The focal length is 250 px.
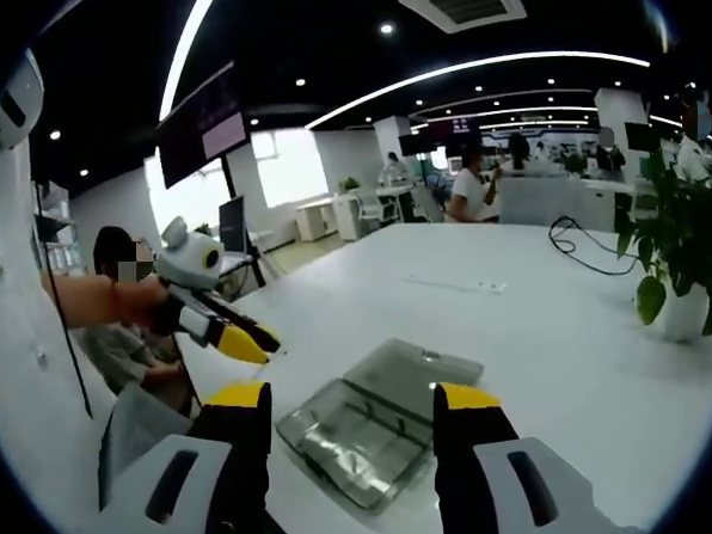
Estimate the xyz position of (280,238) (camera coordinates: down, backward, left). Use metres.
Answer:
(-0.611, -5.161, 1.602)

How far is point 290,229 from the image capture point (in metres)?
5.294

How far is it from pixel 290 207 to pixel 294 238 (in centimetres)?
68.5

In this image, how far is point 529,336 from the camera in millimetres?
342

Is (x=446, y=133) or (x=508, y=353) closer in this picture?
(x=508, y=353)

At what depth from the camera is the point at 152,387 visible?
617 millimetres

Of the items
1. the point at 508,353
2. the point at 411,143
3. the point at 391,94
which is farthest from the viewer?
the point at 391,94

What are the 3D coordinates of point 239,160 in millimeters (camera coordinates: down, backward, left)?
(-2182, -4442, 2362)

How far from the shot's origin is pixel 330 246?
4.325 m

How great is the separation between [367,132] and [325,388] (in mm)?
7207

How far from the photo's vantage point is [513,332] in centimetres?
36.6

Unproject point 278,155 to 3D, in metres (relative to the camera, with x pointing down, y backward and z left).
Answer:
(-2.432, -4.961, 1.670)

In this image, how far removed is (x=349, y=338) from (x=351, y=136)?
6.641 metres

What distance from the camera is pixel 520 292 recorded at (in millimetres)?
470

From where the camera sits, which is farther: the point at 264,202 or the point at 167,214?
the point at 264,202

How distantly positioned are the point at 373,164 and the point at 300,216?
2.834 metres

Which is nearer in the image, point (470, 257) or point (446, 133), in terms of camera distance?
point (470, 257)

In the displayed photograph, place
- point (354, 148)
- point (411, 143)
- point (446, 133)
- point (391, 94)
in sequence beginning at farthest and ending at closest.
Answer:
1. point (354, 148)
2. point (391, 94)
3. point (411, 143)
4. point (446, 133)

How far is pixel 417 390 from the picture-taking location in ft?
0.955

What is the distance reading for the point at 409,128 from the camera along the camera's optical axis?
5626mm

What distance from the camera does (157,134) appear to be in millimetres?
821

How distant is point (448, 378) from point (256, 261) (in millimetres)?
971

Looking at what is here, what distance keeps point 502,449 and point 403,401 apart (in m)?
0.254
